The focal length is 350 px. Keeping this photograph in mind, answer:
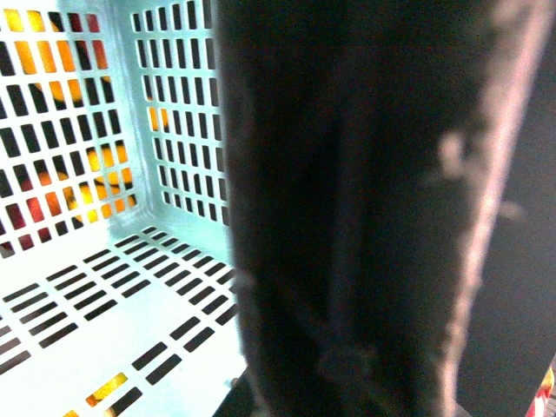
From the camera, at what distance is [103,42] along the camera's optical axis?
0.268 metres

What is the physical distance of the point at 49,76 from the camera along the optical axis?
24.4cm

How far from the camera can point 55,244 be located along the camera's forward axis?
277mm

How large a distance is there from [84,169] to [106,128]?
0.039 meters

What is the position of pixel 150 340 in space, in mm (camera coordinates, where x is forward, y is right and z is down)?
(226, -83, 83)

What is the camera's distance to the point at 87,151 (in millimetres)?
279

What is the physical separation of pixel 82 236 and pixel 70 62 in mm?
138

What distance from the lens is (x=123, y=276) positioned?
0.278 m

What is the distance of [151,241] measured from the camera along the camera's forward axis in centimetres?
32.4

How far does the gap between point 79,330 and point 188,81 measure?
19.4cm

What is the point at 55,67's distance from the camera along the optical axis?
0.246m

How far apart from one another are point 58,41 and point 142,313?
0.201m

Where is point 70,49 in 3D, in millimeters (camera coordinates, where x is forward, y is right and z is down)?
(251, -151, -120)

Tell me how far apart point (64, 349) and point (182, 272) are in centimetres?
9.7

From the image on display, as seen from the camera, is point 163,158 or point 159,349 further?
point 163,158

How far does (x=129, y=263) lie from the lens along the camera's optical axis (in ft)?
0.962

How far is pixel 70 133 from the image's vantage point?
0.267 meters

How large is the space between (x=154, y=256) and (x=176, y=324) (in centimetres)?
8.6

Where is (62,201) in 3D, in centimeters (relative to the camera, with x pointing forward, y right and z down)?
(27.5, -17.2, -0.9)
